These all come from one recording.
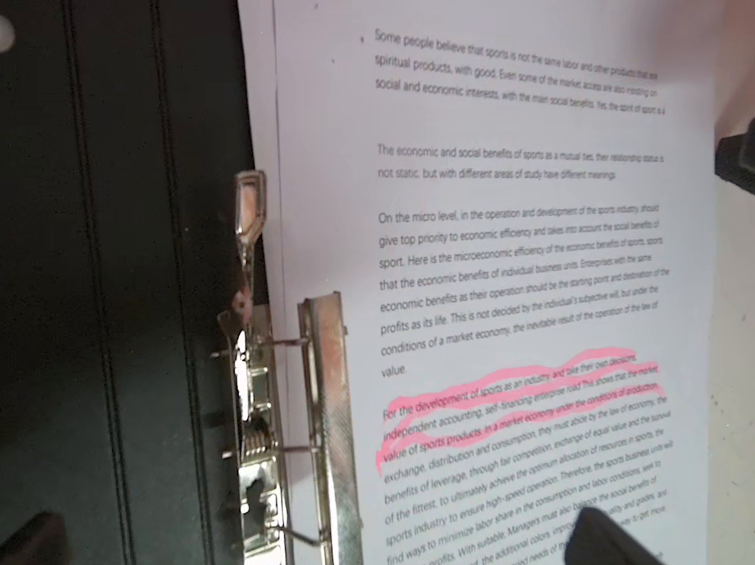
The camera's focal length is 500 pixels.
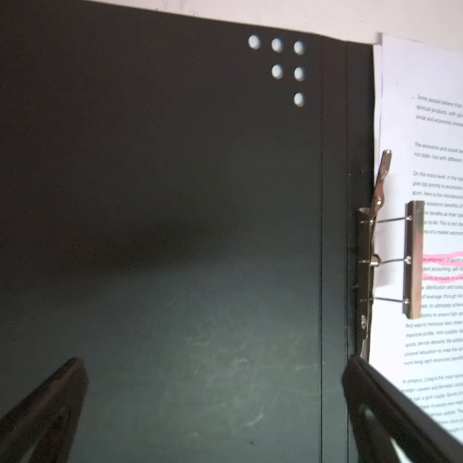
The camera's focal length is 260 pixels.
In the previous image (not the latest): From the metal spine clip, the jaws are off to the right as seen in the photo.
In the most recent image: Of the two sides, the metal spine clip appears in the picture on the right.
